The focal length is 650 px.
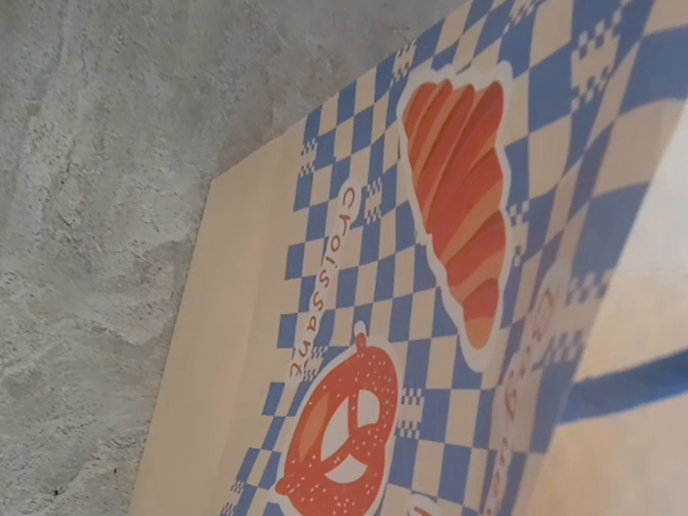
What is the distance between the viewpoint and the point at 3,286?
11.38 inches

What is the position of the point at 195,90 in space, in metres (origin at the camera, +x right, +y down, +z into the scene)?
(-0.067, -0.070, 0.335)

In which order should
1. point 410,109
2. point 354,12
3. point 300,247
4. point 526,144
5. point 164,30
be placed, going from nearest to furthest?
point 526,144 → point 410,109 → point 300,247 → point 164,30 → point 354,12

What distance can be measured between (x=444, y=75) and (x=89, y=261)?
0.710ft

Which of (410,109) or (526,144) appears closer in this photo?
(526,144)

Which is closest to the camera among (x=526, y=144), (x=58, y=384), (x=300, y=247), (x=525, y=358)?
(x=525, y=358)

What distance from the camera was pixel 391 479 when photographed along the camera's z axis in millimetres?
111

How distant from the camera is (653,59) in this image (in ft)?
0.266

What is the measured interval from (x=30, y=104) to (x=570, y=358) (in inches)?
11.38

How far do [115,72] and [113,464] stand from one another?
0.536 feet

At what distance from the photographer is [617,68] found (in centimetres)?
8.7

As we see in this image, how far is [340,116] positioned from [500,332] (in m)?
0.102

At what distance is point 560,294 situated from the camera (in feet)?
0.257

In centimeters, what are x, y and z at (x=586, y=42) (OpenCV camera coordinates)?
(3.5, -2.8, 9.7)

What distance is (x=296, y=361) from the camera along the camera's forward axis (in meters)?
0.165

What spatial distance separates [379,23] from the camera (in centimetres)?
38.4

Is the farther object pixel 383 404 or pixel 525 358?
pixel 383 404

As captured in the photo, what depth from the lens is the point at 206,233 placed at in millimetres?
309

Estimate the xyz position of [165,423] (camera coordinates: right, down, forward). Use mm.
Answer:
(-75, 67, 277)

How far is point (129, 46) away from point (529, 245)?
0.273 m

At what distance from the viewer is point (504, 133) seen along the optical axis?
0.363 feet

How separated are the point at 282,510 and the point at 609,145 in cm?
9.9

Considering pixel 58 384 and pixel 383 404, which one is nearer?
pixel 383 404
